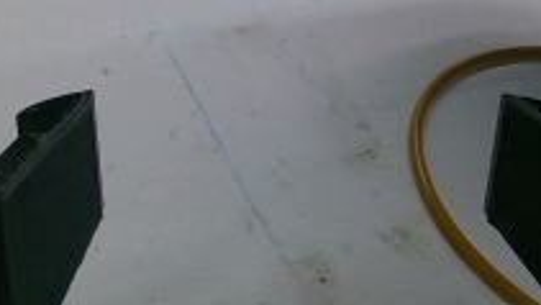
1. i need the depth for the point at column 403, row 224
roughly 0.210m
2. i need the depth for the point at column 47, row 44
roughly 0.272m
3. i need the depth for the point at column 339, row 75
roughly 0.264m
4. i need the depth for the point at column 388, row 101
roughly 0.254m
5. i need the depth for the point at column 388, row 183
roughly 0.223m
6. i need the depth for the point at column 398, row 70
roughly 0.269m
